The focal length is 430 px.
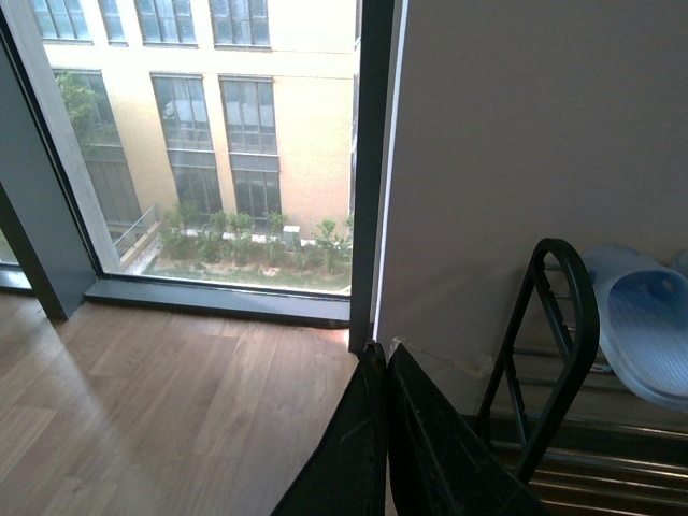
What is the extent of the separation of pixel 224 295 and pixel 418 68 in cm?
84.6

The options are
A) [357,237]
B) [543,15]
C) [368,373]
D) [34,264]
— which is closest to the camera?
[368,373]

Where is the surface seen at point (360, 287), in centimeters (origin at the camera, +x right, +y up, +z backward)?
(3.3, -4.5, -83.3)

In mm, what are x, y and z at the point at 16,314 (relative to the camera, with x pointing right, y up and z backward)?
(-849, -130, -1103)

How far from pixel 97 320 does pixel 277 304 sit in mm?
458

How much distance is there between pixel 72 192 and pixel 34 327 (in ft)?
1.162

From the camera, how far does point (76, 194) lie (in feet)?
3.315

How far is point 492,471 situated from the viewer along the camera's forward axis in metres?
0.061

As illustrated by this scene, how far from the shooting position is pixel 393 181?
521 mm

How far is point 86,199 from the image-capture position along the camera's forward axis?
3.412 ft

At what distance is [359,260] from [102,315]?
0.735 m

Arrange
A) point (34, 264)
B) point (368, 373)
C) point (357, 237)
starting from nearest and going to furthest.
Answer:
point (368, 373)
point (357, 237)
point (34, 264)

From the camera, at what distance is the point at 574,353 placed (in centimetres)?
36.7

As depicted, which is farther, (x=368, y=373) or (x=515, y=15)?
(x=515, y=15)

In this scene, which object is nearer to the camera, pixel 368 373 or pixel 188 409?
pixel 368 373

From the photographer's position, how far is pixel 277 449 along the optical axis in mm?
802

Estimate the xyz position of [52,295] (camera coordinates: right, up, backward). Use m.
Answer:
(-0.703, -0.075, -1.025)

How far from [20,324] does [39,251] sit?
23.9cm

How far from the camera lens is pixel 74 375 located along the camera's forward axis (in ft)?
3.059

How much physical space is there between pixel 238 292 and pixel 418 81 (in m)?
0.823

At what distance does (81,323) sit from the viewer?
1.076 meters

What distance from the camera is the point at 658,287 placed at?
0.447m
